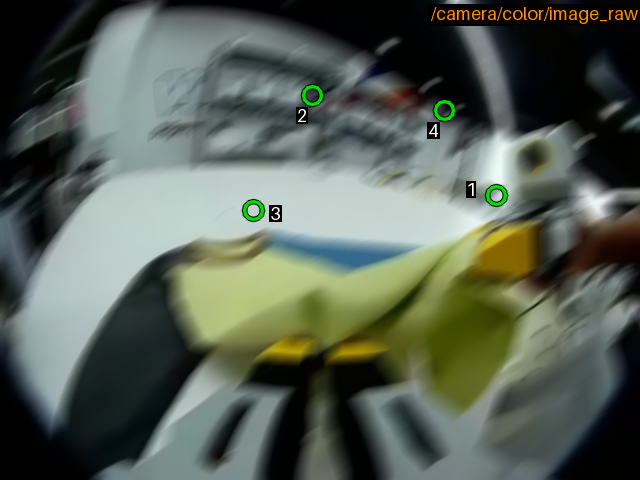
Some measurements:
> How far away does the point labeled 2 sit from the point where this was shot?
2.57 meters
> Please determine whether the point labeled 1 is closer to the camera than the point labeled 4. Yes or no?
yes
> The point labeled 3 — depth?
0.48 meters
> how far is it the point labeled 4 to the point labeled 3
6.13 meters
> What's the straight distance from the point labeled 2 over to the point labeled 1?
3.56 meters
